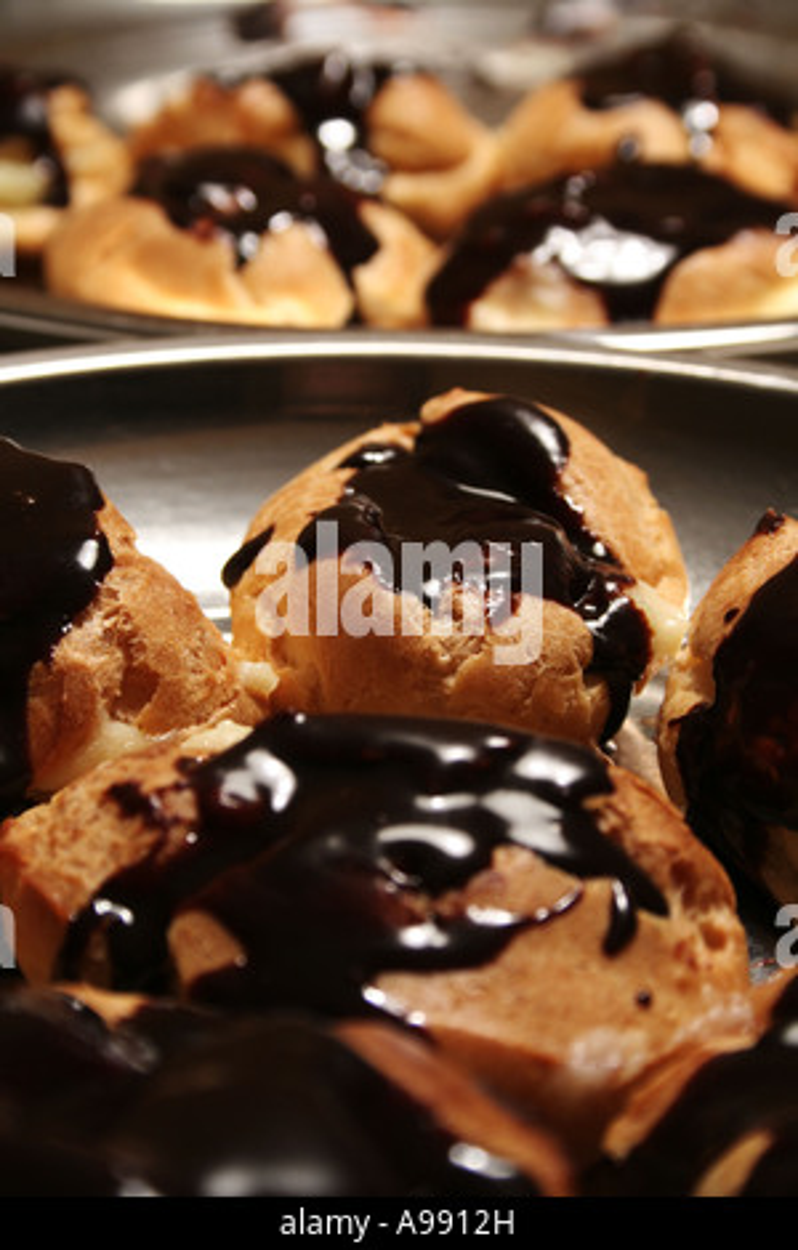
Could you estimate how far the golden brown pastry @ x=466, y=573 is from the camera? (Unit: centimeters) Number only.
34.1
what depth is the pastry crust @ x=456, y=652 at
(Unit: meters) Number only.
0.337
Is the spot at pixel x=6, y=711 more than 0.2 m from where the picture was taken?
Yes
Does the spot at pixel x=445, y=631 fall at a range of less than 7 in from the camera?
No
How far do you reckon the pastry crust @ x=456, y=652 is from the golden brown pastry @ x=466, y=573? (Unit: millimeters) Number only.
11
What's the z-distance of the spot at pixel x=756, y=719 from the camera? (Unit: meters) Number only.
0.331
